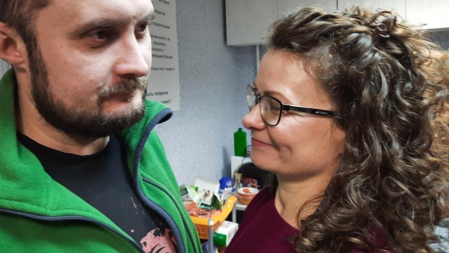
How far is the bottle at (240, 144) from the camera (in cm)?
262.0
